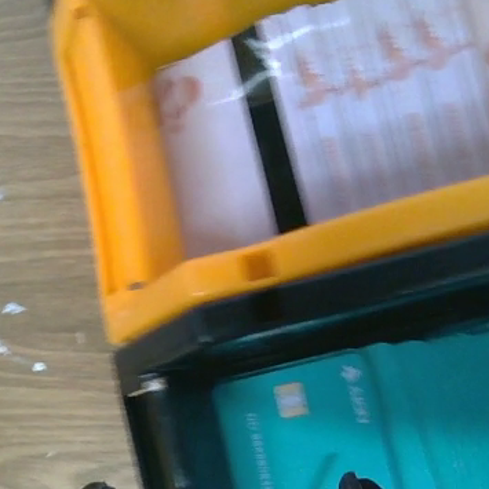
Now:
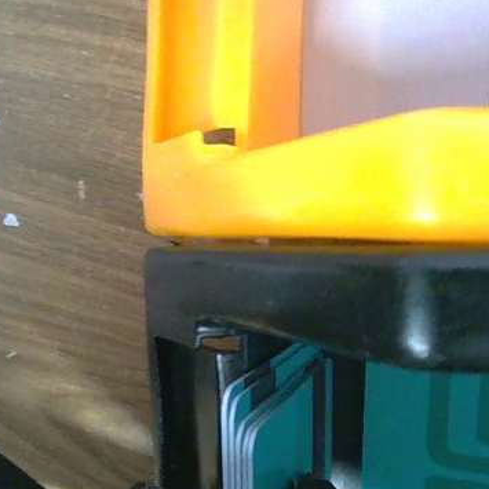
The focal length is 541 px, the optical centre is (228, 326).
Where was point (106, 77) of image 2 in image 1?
[84, 271]
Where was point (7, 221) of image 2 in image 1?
[35, 368]
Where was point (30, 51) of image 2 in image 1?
[37, 267]
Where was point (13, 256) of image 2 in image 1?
[42, 389]
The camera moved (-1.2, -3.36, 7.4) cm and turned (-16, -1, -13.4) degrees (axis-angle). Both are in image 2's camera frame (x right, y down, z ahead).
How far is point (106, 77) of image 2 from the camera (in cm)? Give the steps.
Same point in image 1: (84, 271)
Lens distortion: small
Without the rotation = (84, 271) rotated by (16, 1, 13.4) degrees = (119, 77)
Disparity in x = 119 - 106 = 13 px
Pixels from centre = 119 - 228 = -109 px
Depth = (focal length * move right - pixels from centre * move ahead) / disparity = (541 * (-1.2) - (-109) * 7.4) / 13 = (-649.2 - (-806.6)) / 13 = 157.4 / 13 = 12.1 cm
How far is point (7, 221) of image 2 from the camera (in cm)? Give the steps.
Same point in image 1: (35, 368)
Lens distortion: small
Without the rotation = (35, 368) rotated by (16, 1, 13.4) degrees = (53, 170)
Disparity in y = 170 - 221 = -51 px
Pixels from centre = 170 - 326 = -156 px
Depth = (focal length * move down - pixels from centre * move ahead) / disparity = (541 * (-3.36) - (-156) * 7.4) / (-51) = (-1817.76 - (-1154.4)) / (-51) = -663.36 / (-51) = 13.0 cm
